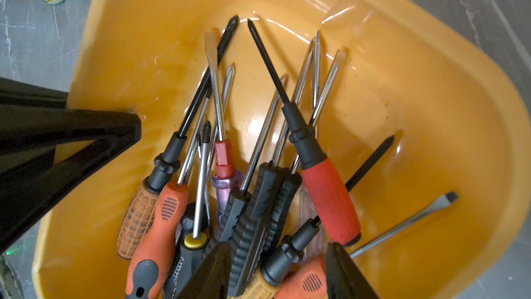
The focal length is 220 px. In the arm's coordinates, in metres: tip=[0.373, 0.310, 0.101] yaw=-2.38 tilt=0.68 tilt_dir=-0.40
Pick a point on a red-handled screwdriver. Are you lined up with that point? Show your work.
Red-handled screwdriver: at (329, 201)
Spot straight below the gripper: (300, 217)
Error right in the picture ≈ 0.024 m
Error up in the picture ≈ 0.018 m
Picture right, in the arm's axes = (cos(yaw), sin(yaw)) = (cos(-2.38), sin(-2.38)) = (-0.724, -0.690)
Picture up, in the arm's axes = (-sin(yaw), cos(yaw)) = (0.690, -0.724)
Move = error right × picture right + error up × picture up = 0.024 × (-0.724, -0.690) + 0.018 × (0.690, -0.724) = (-0.005, -0.030) m
Goal = tip + move = (0.373, 0.310) + (-0.005, -0.030) = (0.368, 0.280) m
Distance to move = √((-0.005)² + (-0.030)²) = 0.030 m
Lined up (within 0.02 m)? 0.030 ≥ 0.02, so no
